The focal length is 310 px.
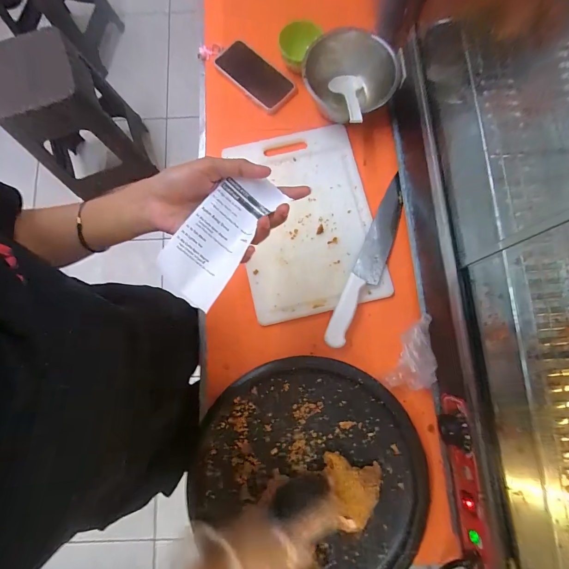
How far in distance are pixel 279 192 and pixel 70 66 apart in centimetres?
107.1

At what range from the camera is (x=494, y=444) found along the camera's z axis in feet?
1.465

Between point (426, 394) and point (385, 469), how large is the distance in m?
0.130

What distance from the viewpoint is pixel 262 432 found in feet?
1.571

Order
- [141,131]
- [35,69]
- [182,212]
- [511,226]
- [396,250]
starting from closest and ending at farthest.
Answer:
[182,212] < [511,226] < [396,250] < [35,69] < [141,131]

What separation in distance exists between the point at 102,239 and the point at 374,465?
47.5 centimetres

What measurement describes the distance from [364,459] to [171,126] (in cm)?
162.6

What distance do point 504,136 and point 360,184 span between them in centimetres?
23.1

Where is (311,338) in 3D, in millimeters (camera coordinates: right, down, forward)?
(48, 96, 550)

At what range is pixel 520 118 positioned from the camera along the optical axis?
1.591ft

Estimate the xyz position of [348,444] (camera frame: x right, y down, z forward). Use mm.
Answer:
(98, 244, 477)

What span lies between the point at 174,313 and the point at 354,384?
0.300 meters

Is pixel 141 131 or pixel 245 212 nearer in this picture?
pixel 245 212

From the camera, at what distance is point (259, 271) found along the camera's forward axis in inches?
21.99

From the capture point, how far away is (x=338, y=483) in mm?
441

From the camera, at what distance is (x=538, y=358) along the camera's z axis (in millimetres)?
419

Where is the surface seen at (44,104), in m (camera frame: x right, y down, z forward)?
(-0.728, -0.547, 0.948)

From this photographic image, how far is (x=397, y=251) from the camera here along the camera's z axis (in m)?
0.560

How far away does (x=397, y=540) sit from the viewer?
1.449 feet

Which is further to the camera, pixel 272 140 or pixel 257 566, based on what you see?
pixel 272 140

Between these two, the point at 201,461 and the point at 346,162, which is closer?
the point at 201,461

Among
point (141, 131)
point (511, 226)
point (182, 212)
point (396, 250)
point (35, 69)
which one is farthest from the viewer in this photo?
point (141, 131)

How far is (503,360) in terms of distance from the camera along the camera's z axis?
1.432 ft
